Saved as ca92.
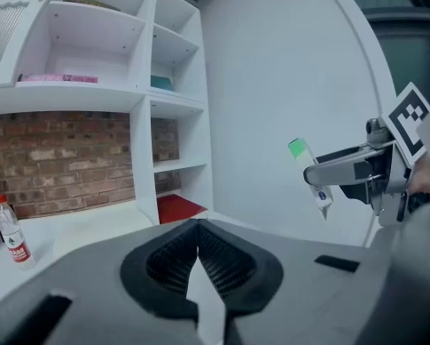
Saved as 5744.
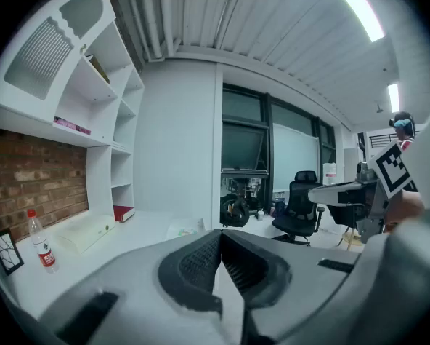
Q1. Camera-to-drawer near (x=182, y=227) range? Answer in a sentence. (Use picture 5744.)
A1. It's about 33.6 in away.

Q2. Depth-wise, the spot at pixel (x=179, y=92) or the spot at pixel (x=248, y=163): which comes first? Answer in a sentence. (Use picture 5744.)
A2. The spot at pixel (x=179, y=92) is closer to the camera.

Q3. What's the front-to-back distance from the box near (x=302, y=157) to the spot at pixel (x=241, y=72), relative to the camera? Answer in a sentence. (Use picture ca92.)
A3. That's about 22.4 in.

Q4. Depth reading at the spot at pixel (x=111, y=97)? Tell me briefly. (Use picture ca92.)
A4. 12.7 in.

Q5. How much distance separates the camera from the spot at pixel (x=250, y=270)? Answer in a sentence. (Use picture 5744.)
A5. It's 2.4 in away.

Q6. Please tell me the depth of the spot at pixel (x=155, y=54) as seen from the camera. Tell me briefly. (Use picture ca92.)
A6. Close to 19.5 in.

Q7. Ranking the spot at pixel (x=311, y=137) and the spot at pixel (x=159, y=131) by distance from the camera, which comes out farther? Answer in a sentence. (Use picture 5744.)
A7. The spot at pixel (x=311, y=137) is deeper.

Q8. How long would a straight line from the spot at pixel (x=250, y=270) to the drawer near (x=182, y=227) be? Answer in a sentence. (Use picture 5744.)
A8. I'd say 36.8 in.

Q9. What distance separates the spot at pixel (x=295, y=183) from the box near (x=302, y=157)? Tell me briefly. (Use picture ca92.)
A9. Approximately 24.0 in.

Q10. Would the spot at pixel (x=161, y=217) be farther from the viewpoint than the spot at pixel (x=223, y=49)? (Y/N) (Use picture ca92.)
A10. N

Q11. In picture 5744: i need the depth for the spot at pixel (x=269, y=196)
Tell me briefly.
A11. About 68.7 in.

